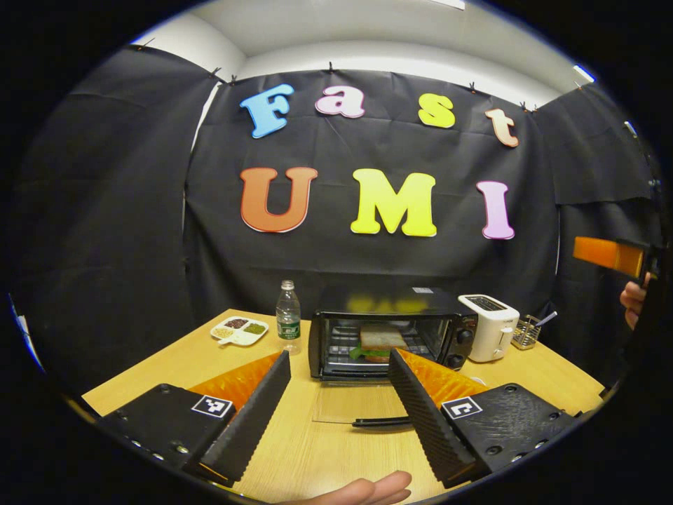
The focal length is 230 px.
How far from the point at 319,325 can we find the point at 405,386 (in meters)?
0.304

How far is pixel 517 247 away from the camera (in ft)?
2.410

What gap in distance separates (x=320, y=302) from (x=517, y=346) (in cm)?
60.2

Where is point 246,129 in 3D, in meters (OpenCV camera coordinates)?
(-0.410, -0.629, 0.809)

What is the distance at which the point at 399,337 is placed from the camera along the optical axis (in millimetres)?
466

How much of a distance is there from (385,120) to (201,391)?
3.549 feet

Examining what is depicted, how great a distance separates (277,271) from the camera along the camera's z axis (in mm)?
838

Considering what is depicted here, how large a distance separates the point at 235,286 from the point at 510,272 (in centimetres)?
117.5

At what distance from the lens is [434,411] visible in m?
0.062

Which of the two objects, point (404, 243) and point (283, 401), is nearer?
point (283, 401)

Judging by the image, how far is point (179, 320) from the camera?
74.3cm

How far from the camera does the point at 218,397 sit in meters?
0.073

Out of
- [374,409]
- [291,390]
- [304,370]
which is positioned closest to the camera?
[374,409]

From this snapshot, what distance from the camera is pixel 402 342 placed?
44.4 centimetres

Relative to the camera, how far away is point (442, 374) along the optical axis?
0.096 m

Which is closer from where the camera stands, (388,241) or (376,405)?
(376,405)

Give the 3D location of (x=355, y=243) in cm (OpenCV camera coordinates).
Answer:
(7.1, -4.0, 82.9)

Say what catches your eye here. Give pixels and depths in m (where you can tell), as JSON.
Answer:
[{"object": "wire holder", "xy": [527, 331]}, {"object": "white toaster", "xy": [491, 326], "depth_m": 0.407}, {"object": "black electric oven", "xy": [389, 308], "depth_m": 0.410}, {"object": "dark handle", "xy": [382, 422], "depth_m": 0.274}, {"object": "water bottle", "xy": [288, 317]}, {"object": "sandwich", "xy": [379, 341], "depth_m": 0.454}]
